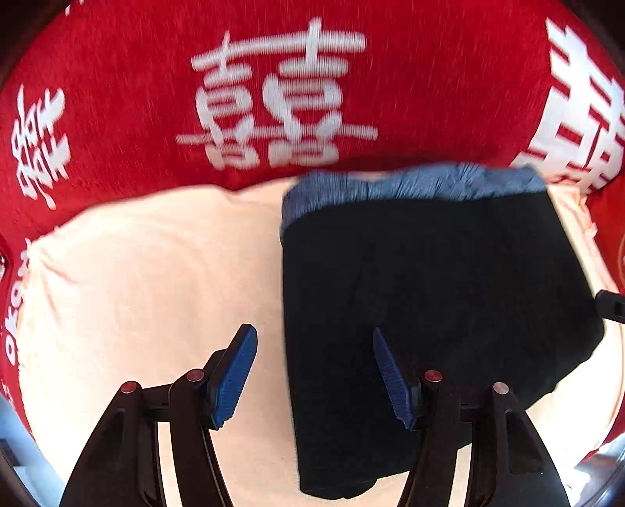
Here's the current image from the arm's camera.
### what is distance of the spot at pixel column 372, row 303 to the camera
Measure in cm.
About 12.4 cm.

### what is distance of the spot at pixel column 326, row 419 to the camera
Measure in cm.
About 10.3 cm.

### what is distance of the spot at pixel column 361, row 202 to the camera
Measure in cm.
About 14.4 cm.

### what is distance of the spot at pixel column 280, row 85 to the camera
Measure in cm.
About 16.1 cm.

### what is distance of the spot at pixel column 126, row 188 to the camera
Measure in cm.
About 23.2 cm.

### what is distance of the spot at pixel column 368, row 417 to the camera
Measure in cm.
About 10.1 cm.

